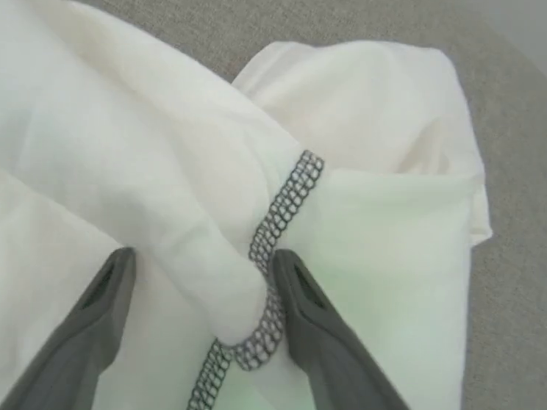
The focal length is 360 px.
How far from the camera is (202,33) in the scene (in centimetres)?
17.5

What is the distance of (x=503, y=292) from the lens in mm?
252

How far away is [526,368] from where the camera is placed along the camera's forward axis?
0.829 feet

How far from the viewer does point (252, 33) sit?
19.0 centimetres

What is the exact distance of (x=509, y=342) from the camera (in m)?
0.25

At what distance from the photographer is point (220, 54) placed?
17.8 centimetres

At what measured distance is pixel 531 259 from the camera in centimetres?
27.2

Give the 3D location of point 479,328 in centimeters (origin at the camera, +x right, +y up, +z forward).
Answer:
(12.0, -7.3, 23.5)

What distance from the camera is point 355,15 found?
23.1 centimetres

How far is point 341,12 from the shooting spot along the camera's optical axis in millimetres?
226

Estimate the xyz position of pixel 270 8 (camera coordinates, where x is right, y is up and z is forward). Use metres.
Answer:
(-0.002, 0.106, 0.200)

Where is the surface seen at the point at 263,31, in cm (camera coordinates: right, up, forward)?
(-0.6, 9.1, 19.4)
